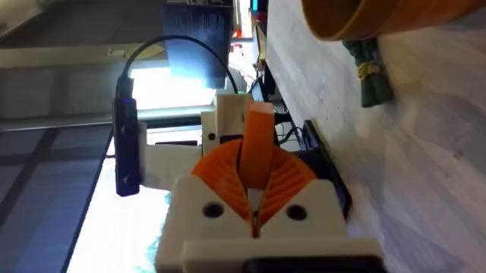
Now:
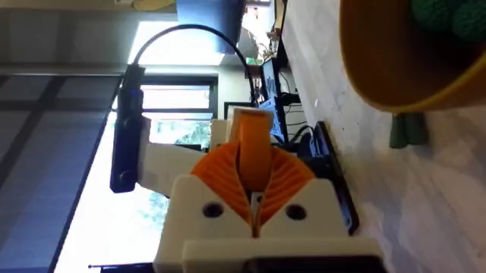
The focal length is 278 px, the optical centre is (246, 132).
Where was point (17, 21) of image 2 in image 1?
[13, 79]
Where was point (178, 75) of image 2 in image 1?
[171, 117]
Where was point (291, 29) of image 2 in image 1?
[273, 52]
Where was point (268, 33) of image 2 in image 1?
[254, 64]
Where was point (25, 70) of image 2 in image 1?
[19, 125]
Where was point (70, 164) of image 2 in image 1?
[64, 215]
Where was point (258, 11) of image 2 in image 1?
[243, 49]
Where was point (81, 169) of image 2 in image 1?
[76, 219]
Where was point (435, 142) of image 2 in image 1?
[398, 95]
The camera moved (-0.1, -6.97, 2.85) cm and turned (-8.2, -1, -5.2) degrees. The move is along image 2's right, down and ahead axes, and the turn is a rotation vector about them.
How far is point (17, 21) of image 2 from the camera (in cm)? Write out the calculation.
In image 1: (13, 79)
Lens distortion: small
Without the rotation = (13, 79) rotated by (8.2, 1, 5.2) degrees = (19, 16)
Disparity in y = 16 - 21 = -5 px, too small to triangulate
Depth ≈ 320.3 cm
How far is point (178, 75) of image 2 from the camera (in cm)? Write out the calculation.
In image 1: (171, 117)
Lens distortion: small
Without the rotation = (171, 117) rotated by (8.2, 1, 5.2) degrees = (178, 70)
Disparity in y = 70 - 75 = -5 px, too small to triangulate
Depth ≈ 379.1 cm
